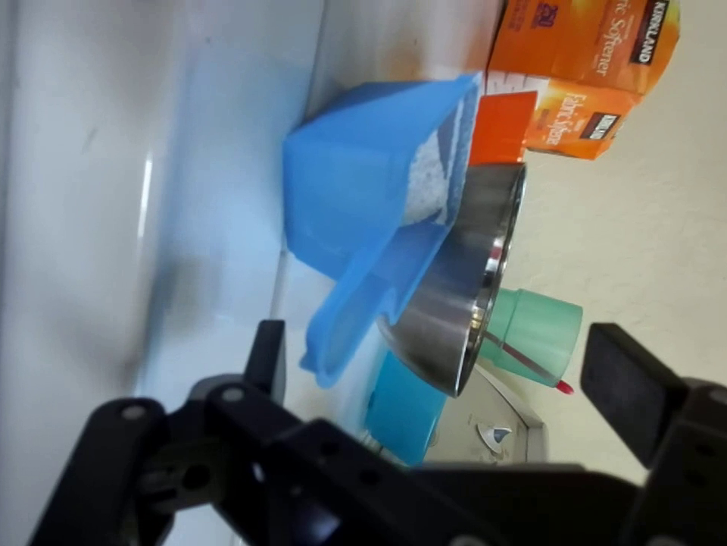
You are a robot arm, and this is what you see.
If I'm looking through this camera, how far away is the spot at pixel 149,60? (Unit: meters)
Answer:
0.109 m.
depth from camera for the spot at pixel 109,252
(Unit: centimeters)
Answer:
11.8 cm.
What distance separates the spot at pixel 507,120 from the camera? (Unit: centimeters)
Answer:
42.0 cm.
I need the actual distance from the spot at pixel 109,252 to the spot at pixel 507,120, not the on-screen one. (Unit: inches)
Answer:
14.1 in.
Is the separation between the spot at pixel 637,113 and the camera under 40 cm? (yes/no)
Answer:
No.
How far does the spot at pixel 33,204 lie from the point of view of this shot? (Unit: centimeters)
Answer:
12.0 cm.
